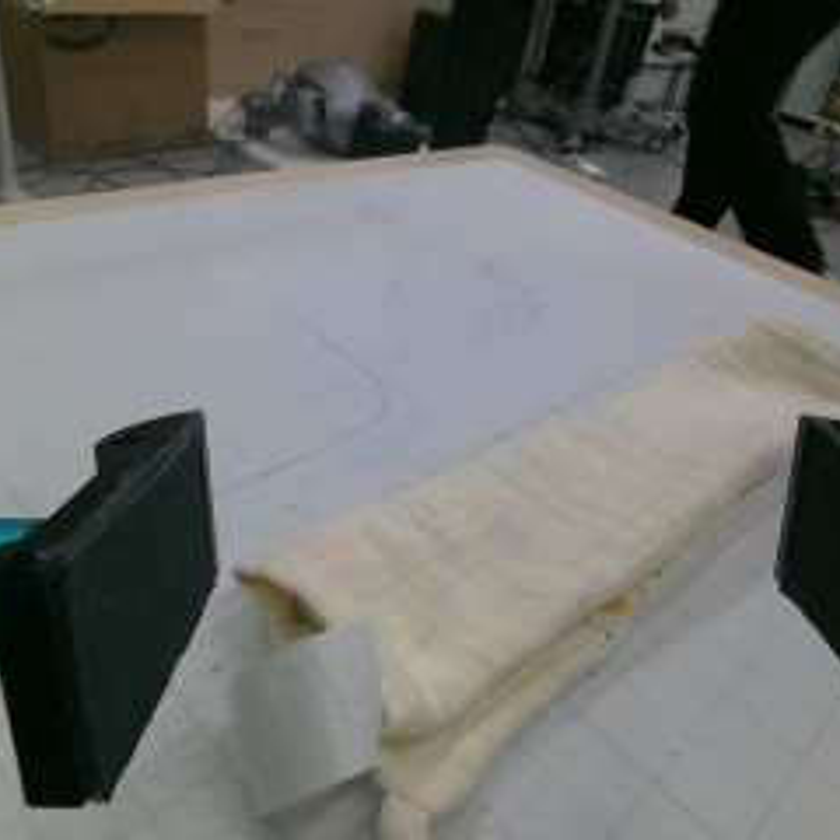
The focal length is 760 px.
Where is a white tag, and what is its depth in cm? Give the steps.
Pixel: (306, 712)
Edges: (296, 642), (325, 797)
Apparent size = √((325 − 296)² + (797 − 642)²) = 158 px
Actual size ≈ 3.2 cm
Depth = focal length × actual size ÷ apparent size = 760 × 3.2 ÷ 158 = 15.4 cm
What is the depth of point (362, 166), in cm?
56.5
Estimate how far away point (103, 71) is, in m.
2.15
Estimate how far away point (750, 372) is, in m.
0.35
